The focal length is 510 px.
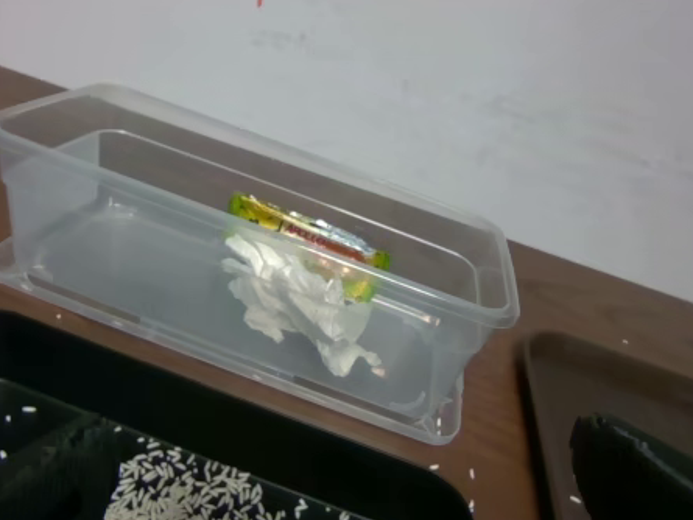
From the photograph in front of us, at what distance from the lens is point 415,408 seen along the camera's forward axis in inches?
12.72

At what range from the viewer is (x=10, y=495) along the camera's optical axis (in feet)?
0.224

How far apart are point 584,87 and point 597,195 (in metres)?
0.126

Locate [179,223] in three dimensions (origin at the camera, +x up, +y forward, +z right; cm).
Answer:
(2.0, 27.6, -9.1)

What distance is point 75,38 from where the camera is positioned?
57.5cm

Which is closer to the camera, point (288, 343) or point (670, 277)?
point (288, 343)

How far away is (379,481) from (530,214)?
17.40 inches

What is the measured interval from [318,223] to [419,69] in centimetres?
25.6

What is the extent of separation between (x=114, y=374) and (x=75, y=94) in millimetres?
204

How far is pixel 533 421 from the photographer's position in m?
0.362

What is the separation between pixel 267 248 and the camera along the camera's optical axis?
27.4cm

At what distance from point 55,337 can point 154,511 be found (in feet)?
0.323

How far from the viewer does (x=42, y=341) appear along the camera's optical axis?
25.2cm

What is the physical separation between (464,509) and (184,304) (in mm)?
195

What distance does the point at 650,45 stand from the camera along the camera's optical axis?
0.504 meters

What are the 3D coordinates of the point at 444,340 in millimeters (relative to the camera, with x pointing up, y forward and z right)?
(-45, 286, 55)

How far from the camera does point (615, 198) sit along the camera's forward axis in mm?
584

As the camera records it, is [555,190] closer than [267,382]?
No

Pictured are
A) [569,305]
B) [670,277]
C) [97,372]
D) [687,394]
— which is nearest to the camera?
[97,372]

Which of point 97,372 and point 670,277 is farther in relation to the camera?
point 670,277

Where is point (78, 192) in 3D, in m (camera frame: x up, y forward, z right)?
(0.038, 0.283, -0.151)

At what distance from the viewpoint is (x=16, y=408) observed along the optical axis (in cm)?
25.3

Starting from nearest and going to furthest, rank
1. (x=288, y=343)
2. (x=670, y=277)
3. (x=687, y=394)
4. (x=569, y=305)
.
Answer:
(x=288, y=343)
(x=687, y=394)
(x=569, y=305)
(x=670, y=277)
